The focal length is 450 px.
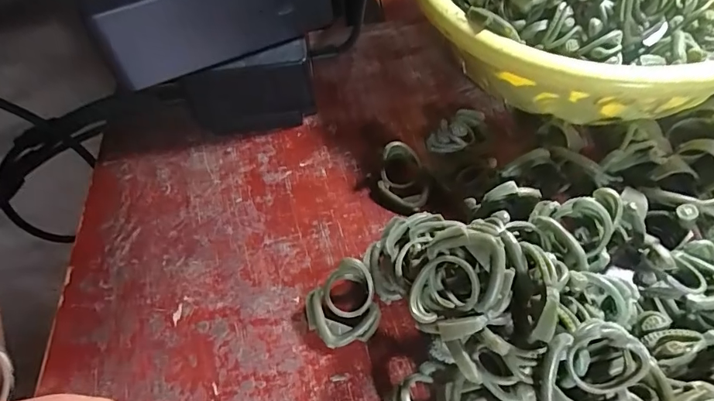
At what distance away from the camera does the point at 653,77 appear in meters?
0.200

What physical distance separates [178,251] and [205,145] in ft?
0.258

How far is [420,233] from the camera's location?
0.207 metres

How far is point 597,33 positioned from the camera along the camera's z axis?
0.237m

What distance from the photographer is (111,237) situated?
0.827 feet

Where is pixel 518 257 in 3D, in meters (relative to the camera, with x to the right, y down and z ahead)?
(0.063, 0.022, 0.175)

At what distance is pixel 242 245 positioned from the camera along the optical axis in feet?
0.804

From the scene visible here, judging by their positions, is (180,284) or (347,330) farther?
(180,284)

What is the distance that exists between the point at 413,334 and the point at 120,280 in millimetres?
154

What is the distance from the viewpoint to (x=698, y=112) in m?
0.259

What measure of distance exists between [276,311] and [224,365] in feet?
0.111

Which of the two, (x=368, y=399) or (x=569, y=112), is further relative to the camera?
(x=569, y=112)

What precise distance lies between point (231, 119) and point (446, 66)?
15.8 cm

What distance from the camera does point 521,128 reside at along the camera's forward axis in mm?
280

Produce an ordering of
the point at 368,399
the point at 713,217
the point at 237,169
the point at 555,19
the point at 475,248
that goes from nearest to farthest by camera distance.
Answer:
1. the point at 475,248
2. the point at 368,399
3. the point at 713,217
4. the point at 555,19
5. the point at 237,169

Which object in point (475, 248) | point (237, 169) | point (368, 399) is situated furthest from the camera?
point (237, 169)

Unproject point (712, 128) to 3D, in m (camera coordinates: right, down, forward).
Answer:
(0.194, -0.039, 0.245)

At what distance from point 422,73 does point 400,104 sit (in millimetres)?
37

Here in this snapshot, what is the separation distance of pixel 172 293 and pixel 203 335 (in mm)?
30

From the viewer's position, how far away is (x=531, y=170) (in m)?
0.238

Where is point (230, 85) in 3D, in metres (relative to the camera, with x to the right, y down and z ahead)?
(-0.075, -0.068, 0.265)

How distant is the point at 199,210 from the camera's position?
26.1 centimetres
